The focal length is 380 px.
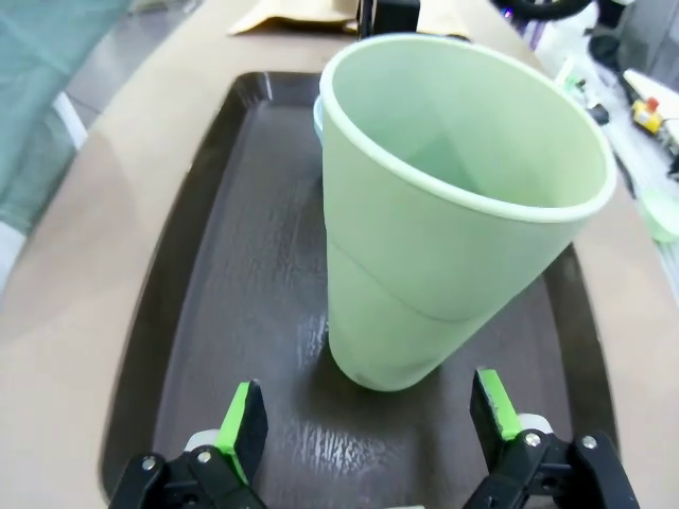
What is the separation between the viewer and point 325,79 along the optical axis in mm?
93

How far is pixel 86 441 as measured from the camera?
171 mm

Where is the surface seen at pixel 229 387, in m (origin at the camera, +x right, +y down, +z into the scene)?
(-0.061, 0.071, 0.201)

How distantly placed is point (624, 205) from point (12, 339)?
0.570 metres

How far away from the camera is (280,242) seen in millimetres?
261

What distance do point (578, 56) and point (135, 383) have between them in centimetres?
100.4

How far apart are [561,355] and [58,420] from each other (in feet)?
1.069

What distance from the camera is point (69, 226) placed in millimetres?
259

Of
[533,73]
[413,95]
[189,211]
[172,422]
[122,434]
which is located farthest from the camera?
[189,211]

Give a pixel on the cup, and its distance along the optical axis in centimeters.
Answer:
[446,213], 7.3 centimeters

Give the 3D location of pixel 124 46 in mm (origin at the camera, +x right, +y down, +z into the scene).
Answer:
(-1532, -1528, 2152)

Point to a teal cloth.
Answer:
[53,85]

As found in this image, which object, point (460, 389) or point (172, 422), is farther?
point (460, 389)

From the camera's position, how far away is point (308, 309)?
0.233 m

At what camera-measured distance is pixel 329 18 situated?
464mm

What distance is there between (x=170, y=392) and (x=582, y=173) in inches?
8.67

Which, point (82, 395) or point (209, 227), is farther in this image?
point (209, 227)

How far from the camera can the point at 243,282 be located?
241 mm

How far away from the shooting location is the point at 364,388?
0.207 meters
